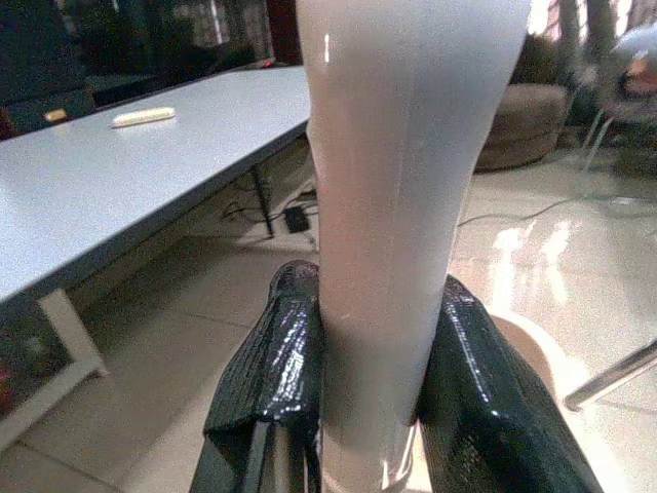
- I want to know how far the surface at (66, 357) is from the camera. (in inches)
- 40.6 in
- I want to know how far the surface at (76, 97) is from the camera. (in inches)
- 41.4 in
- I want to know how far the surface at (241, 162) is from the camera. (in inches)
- 21.9 in
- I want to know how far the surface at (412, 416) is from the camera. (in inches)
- 3.4 in
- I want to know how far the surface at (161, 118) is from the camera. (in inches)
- 33.9 in
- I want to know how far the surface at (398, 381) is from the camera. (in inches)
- 2.9 in
